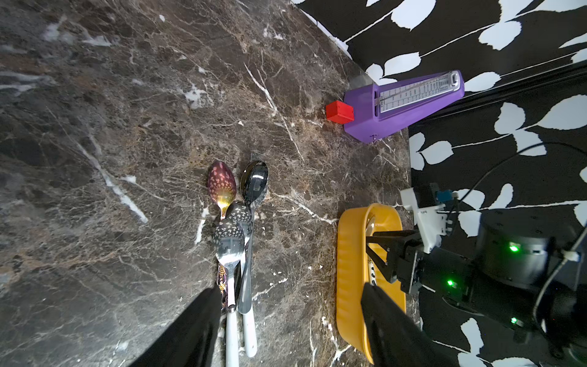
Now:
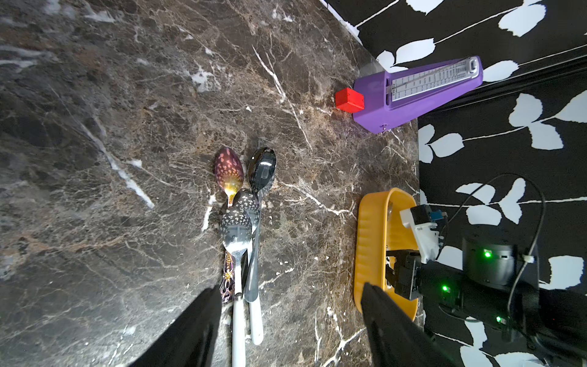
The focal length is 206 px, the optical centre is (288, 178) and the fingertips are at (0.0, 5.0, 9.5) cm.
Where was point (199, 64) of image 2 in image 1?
[192, 82]
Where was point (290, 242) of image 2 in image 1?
[283, 252]
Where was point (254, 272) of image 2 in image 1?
[248, 284]
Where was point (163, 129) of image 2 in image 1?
[157, 145]
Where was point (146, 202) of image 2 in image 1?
[140, 217]
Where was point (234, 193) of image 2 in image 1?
[226, 205]
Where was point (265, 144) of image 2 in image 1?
[257, 157]
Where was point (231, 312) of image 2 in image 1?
[225, 325]
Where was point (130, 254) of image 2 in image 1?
[123, 269]
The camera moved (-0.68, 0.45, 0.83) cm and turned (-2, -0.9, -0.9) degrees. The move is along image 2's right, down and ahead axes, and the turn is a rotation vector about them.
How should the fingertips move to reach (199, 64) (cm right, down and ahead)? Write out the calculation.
Same point in image 1: (192, 82)
Lens distortion: small
Corrected for the turn = (192, 82) rotated by (2, 0.9, 0.9) degrees = (196, 72)
Disparity in y = 72 - 64 = 8 px, too small to triangulate
Depth: about 23.8 cm
Right of the camera: about -10.3 cm
Down from the camera: about -12.3 cm
From the fingertips = (right, down, depth) - fingertips = (-10.3, -12.3, 23.8) - (0.0, 5.0, 9.5) = (-10.3, -17.3, 14.3) cm
Between the fingers? no
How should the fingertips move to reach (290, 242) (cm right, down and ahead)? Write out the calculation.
Same point in image 1: (283, 252)
Lens distortion: small
Corrected for the turn = (283, 252) rotated by (2, 0.9, 0.9) degrees = (285, 244)
Disparity in x = 285 - 290 = -5 px, too small to triangulate
Depth: about 30.9 cm
Right of the camera: about 0.3 cm
Down from the camera: about 9.0 cm
From the fingertips = (right, down, depth) - fingertips = (0.3, 9.0, 30.9) - (0.0, 5.0, 9.5) = (0.3, 4.0, 21.4) cm
Between the fingers? no
